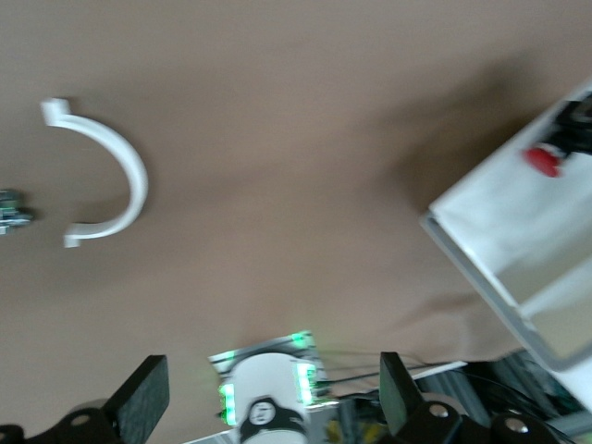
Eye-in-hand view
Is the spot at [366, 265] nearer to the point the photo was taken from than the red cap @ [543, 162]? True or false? False
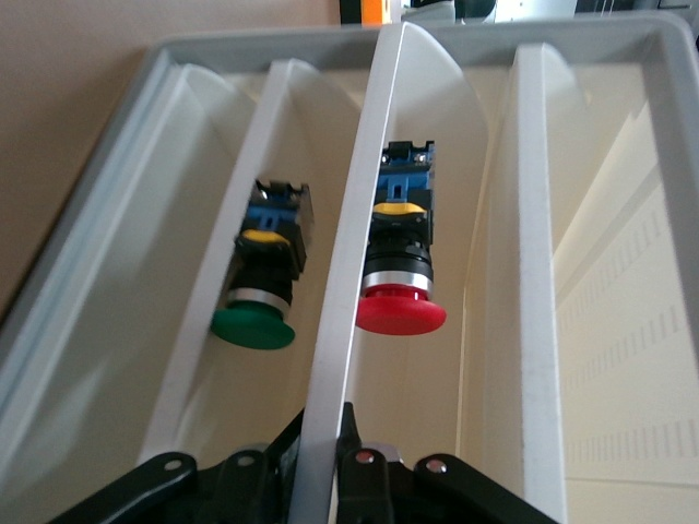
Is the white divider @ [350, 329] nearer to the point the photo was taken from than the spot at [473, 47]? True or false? True
